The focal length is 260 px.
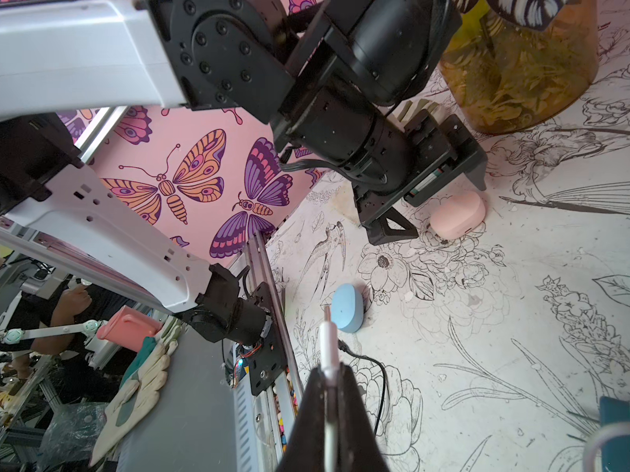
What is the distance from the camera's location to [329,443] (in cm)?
6.9

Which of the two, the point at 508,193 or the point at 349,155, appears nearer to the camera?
the point at 349,155

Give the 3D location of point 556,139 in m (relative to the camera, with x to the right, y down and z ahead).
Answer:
(0.269, -0.100, 0.277)

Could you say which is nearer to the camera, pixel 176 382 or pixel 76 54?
pixel 76 54

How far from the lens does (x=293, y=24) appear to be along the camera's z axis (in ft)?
0.561

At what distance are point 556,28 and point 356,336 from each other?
377mm

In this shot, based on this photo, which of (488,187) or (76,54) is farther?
(488,187)

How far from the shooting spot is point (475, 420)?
0.212 meters

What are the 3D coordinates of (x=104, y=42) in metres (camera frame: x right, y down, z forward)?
(-0.111, -0.096, 0.146)

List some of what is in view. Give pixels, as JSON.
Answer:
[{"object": "white cable plug", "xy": [328, 339]}]

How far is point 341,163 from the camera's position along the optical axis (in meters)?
0.209

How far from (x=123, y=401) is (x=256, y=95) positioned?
0.827 m

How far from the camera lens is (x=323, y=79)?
0.162m

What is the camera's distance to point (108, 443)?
0.652m

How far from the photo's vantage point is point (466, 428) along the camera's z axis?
214 millimetres

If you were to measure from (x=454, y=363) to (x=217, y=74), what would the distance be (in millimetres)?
284

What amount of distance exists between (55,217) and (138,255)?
7.4cm

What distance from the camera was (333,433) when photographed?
0.231 feet
